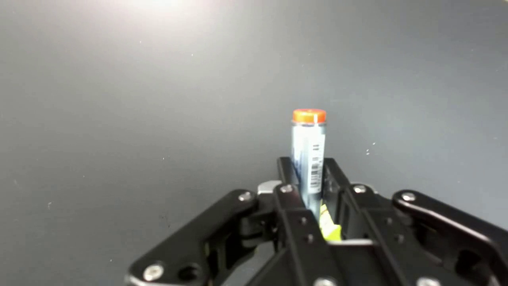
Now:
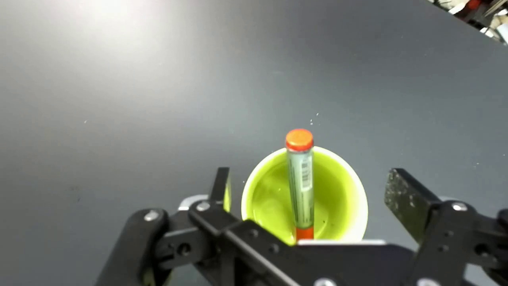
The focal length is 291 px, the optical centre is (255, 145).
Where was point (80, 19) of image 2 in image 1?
[145, 55]
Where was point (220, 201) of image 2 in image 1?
on the gripper
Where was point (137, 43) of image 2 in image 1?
[199, 77]
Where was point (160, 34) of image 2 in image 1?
[219, 66]
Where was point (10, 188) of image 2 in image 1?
[118, 211]
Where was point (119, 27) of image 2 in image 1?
[180, 60]
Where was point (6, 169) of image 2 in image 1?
[112, 197]
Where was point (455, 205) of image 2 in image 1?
on the gripper
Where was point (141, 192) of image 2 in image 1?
hidden
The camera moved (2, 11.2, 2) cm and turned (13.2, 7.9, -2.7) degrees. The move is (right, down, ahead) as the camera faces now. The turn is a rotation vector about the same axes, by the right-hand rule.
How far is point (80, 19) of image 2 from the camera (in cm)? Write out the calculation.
Same point in image 1: (145, 55)
Lens distortion: small
Without the rotation = (145, 55) rotated by (-13.2, -7.9, 2.7) degrees = (106, 115)
Disparity in y = 115 − 19 = 96 px
Pixels from centre = 115 − 145 = -30 px
Depth = (focal length × move down − pixels from centre × move ahead) ÷ disparity = (291 × 11.2 − (-30) × 2) ÷ 96 = (3259.2 − (-60)) ÷ 96 = 3319.2 ÷ 96 = 34.6 cm
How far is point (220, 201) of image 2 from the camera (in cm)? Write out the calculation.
Same point in image 1: it moves with the camera, so can't triangulate
Estimated depth ≈ 12.4 cm
